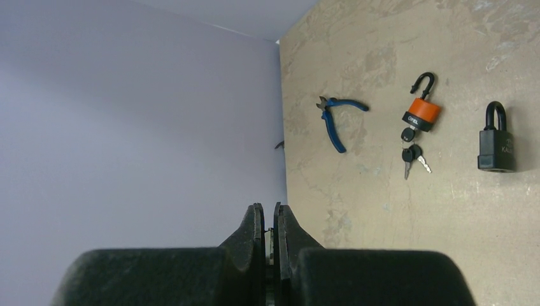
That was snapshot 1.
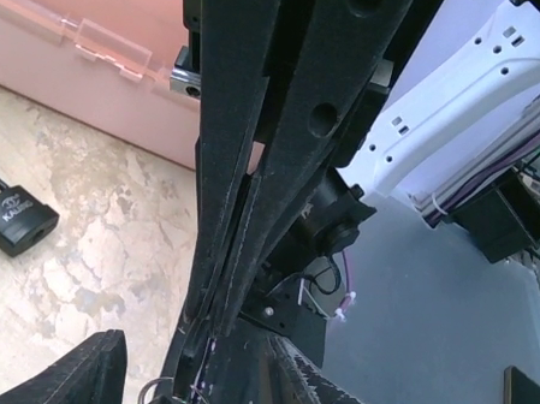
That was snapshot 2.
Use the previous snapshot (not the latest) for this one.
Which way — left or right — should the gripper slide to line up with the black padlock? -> Right.
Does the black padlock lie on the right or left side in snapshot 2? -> Left.
